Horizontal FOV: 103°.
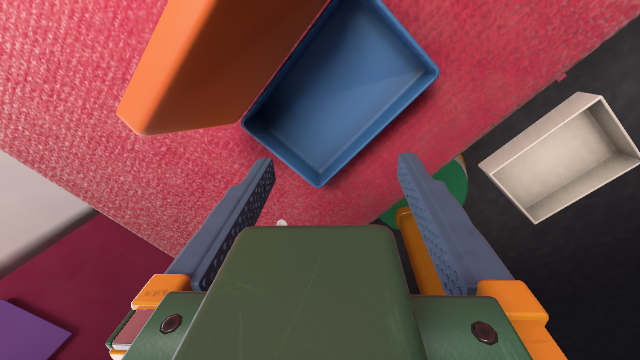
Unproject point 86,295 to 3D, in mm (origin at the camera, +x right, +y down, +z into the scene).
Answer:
(-685, 339, 746)

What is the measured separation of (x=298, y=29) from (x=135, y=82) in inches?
5.26

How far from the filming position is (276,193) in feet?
1.20

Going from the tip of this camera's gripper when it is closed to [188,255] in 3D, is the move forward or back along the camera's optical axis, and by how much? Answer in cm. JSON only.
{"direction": "back", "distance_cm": 7.7}

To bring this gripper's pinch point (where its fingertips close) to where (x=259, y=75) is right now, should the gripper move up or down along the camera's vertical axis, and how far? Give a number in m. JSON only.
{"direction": "up", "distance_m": 0.086}

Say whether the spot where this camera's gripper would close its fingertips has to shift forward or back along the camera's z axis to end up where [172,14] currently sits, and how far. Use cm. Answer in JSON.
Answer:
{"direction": "back", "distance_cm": 3.1}

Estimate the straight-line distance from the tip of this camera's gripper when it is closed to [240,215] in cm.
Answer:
7.5

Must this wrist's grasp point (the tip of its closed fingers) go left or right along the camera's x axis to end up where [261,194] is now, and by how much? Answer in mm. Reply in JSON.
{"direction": "left", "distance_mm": 42}

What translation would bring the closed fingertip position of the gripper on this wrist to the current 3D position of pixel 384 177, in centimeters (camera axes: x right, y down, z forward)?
(7.6, 0.5, 17.1)

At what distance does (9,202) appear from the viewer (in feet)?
1.52

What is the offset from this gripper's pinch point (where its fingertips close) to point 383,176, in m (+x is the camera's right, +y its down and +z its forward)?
(0.075, 0.004, 0.170)

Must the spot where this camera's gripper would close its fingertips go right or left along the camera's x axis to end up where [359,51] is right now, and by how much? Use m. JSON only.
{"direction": "right", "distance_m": 0.032}

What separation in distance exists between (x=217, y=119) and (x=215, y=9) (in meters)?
0.11

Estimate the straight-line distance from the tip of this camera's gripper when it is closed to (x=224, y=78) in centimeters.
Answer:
10.9

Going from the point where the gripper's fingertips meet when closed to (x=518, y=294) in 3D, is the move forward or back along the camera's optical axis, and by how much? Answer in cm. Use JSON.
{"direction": "back", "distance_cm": 10.1}

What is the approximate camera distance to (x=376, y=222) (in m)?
1.26

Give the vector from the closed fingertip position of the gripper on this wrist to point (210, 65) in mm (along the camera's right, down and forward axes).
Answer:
(-82, -67, -1)

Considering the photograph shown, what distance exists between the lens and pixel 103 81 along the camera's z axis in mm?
313

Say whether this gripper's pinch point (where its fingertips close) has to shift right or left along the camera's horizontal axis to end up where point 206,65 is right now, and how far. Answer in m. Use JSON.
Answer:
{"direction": "left", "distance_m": 0.083}

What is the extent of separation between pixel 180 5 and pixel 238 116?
0.437 feet
